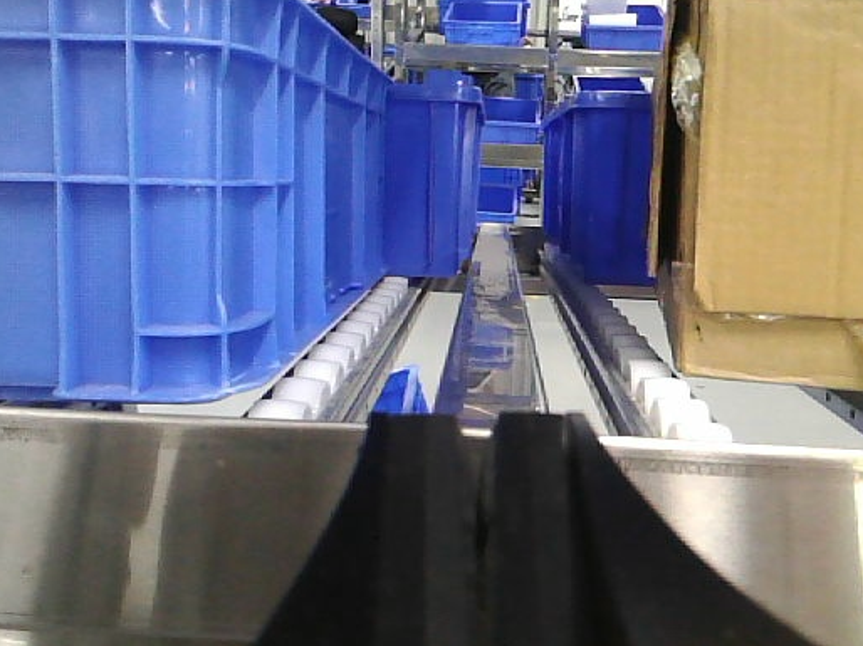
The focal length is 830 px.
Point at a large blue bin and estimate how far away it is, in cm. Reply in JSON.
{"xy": [143, 249], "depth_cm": 30.7}
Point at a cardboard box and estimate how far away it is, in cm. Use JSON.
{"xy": [833, 195], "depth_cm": 40.1}
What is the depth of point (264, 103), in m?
0.336
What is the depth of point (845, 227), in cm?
40.1
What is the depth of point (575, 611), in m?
0.077
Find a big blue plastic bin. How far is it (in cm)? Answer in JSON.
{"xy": [598, 136], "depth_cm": 73.1}
